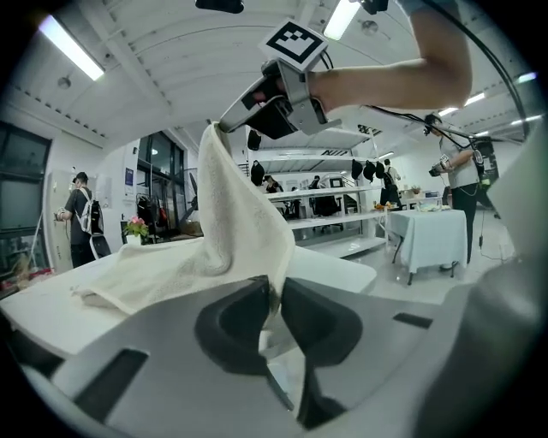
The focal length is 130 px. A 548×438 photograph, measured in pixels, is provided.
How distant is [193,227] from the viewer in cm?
529.3

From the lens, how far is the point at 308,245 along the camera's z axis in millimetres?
2153

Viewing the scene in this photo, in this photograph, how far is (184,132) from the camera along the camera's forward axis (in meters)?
4.602

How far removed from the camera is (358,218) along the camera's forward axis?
5.079ft

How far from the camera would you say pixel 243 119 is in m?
0.162

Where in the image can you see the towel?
(240, 222)

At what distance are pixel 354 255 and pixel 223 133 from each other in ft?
7.134

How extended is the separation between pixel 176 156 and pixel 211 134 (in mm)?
7422

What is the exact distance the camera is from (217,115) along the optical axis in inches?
69.41

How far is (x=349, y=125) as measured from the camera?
83.92 inches

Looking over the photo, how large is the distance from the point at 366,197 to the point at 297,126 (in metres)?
2.509

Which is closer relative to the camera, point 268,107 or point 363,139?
point 268,107

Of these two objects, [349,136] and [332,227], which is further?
[332,227]

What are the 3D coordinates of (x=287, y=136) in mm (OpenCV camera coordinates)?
(189, -1107, 1614)

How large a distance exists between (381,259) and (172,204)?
22.046ft

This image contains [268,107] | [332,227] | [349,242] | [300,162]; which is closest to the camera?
[268,107]

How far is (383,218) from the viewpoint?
5.926 ft

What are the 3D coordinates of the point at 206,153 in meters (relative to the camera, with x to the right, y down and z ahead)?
(-0.094, -0.089, 0.161)
